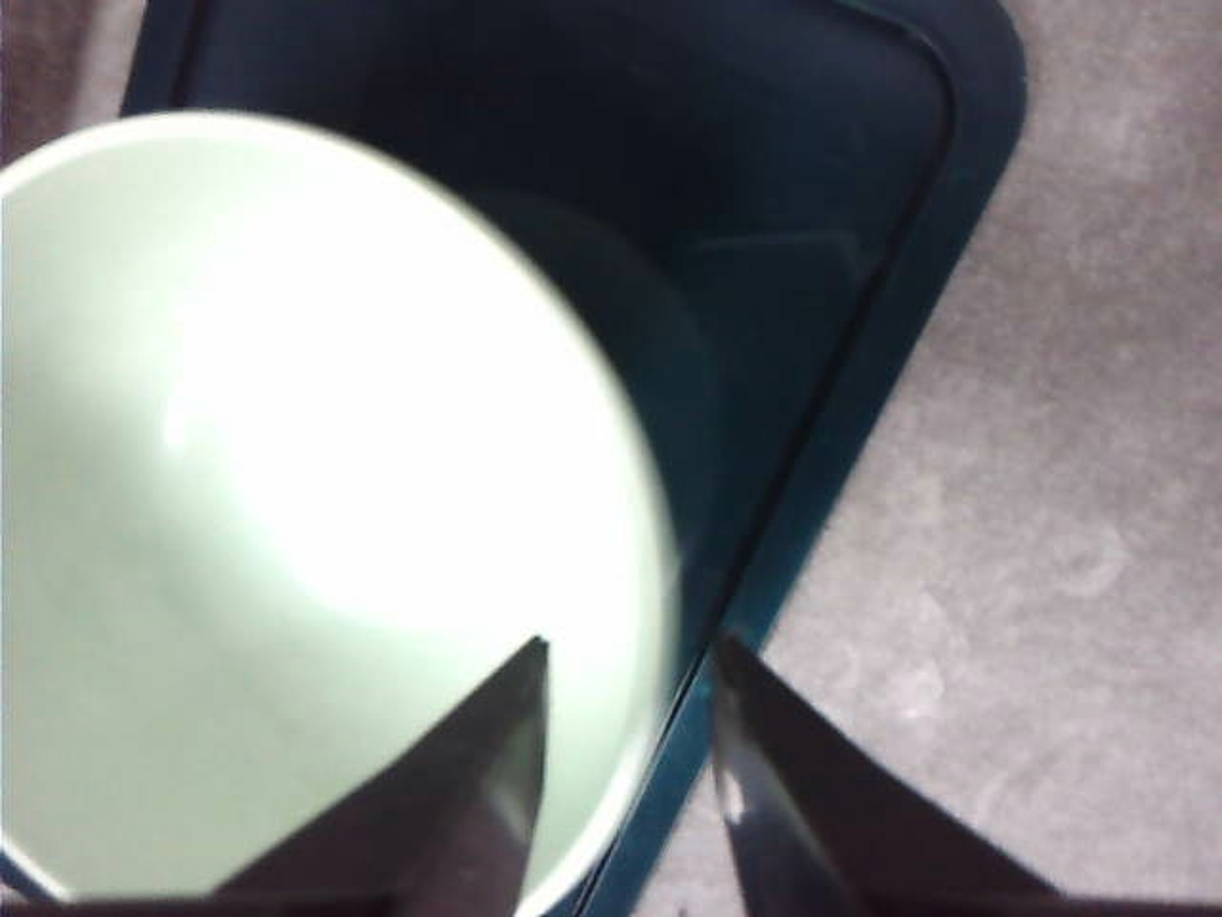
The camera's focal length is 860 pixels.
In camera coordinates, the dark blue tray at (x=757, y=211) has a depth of 15.8 cm.
